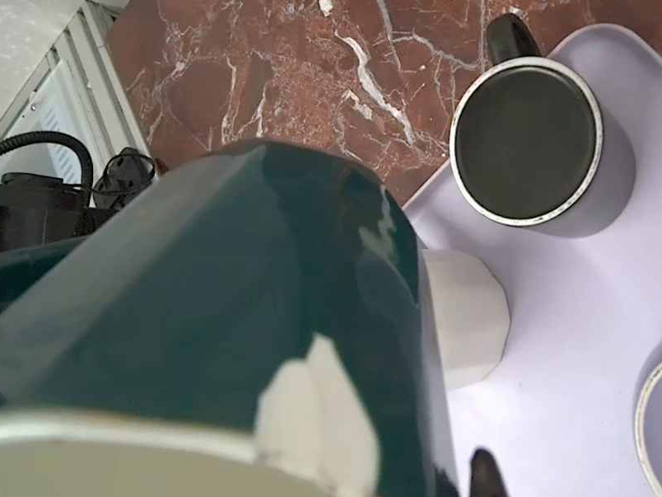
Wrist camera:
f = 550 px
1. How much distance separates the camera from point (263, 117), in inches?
20.2
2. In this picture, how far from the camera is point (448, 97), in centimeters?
39.4
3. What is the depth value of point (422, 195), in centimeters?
39.2
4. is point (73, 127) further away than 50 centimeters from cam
yes
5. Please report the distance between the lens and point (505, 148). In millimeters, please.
264
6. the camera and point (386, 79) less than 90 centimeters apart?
yes
